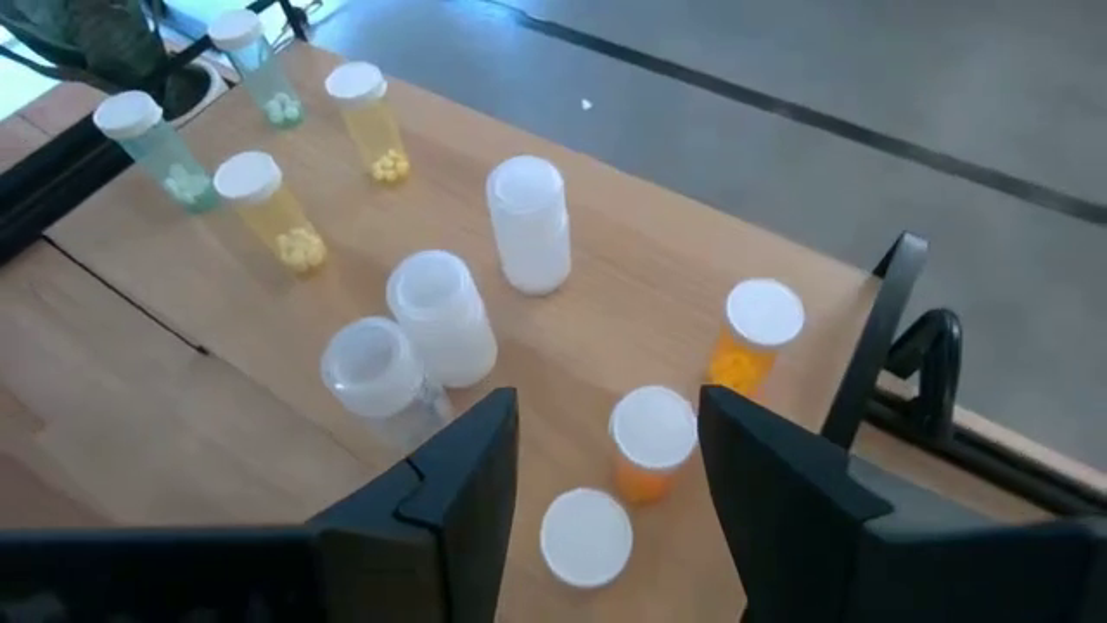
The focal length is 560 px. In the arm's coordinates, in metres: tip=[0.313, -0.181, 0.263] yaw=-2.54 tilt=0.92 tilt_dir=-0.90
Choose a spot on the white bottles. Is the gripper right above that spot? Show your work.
White bottles: pixel (440, 312)
Spot straight below the gripper: (619, 513)
Error right in the image ≈ -0.062 m
Error up in the image ≈ 0.065 m
Image right, in the arm's axes = (cos(yaw), sin(yaw)) = (cos(-2.54), sin(-2.54)) = (-0.824, -0.566)
Image up, in the arm's axes = (-sin(yaw), cos(yaw)) = (0.566, -0.824)
Move = error right * image right + error up * image up = -0.062 * (-0.824, -0.566) + 0.065 * (0.566, -0.824) = (0.088, -0.018) m
Target = tip + move = (0.313, -0.181) + (0.088, -0.018) = (0.401, -0.199) m
Distance to move = sqrt(0.088^2 + (-0.018)^2) = 0.090 m
Lined up (within 0.02 m)? 0.090 >= 0.02, so no
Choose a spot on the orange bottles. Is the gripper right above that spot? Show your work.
Orange bottles: pixel (649, 440)
Spot straight below the gripper: (619, 513)
Error right in the image ≈ 0.010 m
Error up in the image ≈ 0.016 m
Image right, in the arm's axes = (cos(yaw), sin(yaw)) = (cos(-2.54), sin(-2.54)) = (-0.824, -0.566)
Image up, in the arm's axes = (-sin(yaw), cos(yaw)) = (0.566, -0.824)
Move = error right * image right + error up * image up = 0.010 * (-0.824, -0.566) + 0.016 * (0.566, -0.824) = (0.001, -0.019) m
Target = tip + move = (0.313, -0.181) + (0.001, -0.019) = (0.314, -0.200) m
Distance to move = sqrt(0.001^2 + (-0.019)^2) = 0.019 m
Lined up (within 0.02 m)? 0.019 < 0.02, so yes
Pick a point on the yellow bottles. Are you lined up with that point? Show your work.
Yellow bottles: pixel (275, 206)
Spot straight below the gripper: (619, 513)
Error right in the image ≈ -0.145 m
Error up in the image ≈ 0.128 m
Image right, in the arm's axes = (cos(yaw), sin(yaw)) = (cos(-2.54), sin(-2.54)) = (-0.824, -0.566)
Image up, in the arm's axes = (-sin(yaw), cos(yaw)) = (0.566, -0.824)
Move = error right * image right + error up * image up = -0.145 * (-0.824, -0.566) + 0.128 * (0.566, -0.824) = (0.192, -0.023) m
Target = tip + move = (0.313, -0.181) + (0.192, -0.023) = (0.505, -0.204) m
Distance to move = sqrt(0.192^2 + (-0.023)^2) = 0.193 m
Lined up (within 0.02 m)? 0.193 >= 0.02, so no
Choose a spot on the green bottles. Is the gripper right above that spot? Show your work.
Green bottles: pixel (147, 147)
Spot straight below the gripper: (619, 513)
Error right in the image ≈ -0.224 m
Error up in the image ≈ 0.171 m
Image right, in the arm's axes = (cos(yaw), sin(yaw)) = (cos(-2.54), sin(-2.54)) = (-0.824, -0.566)
Image up, in the arm's axes = (-sin(yaw), cos(yaw)) = (0.566, -0.824)
Move = error right * image right + error up * image up = -0.224 * (-0.824, -0.566) + 0.171 * (0.566, -0.824) = (0.281, -0.014) m
Target = tip + move = (0.313, -0.181) + (0.281, -0.014) = (0.594, -0.195) m
Distance to move = sqrt(0.281^2 + (-0.014)^2) = 0.281 m
Lined up (within 0.02 m)? 0.281 >= 0.02, so no
